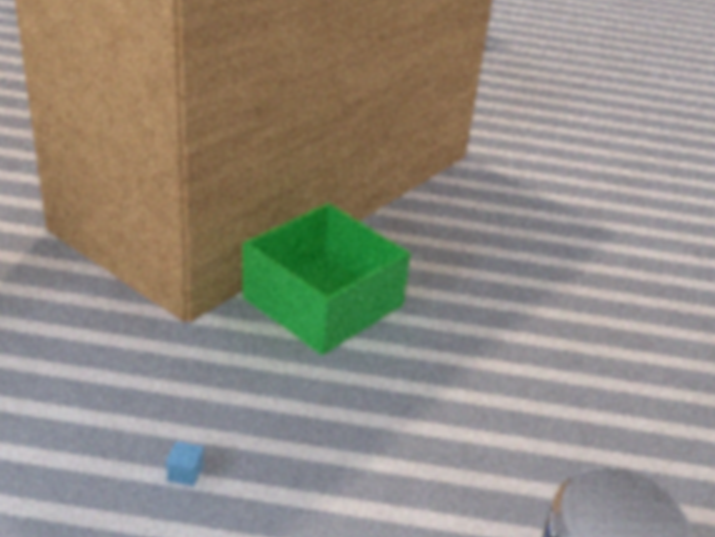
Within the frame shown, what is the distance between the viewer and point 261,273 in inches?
28.27

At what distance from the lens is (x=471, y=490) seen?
1.995 feet

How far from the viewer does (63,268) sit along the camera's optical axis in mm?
766

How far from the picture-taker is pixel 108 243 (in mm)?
746

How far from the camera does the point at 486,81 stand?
3.734 ft

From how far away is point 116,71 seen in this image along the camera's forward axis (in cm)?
63.6

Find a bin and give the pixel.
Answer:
(326, 266)

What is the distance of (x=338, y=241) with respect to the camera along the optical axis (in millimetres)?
783

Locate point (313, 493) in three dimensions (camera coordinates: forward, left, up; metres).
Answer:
(0.598, 0.027, -0.147)

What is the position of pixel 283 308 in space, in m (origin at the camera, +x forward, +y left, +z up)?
(0.715, 0.057, -0.031)

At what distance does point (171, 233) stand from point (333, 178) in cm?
16.9

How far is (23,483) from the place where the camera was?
59.1 centimetres
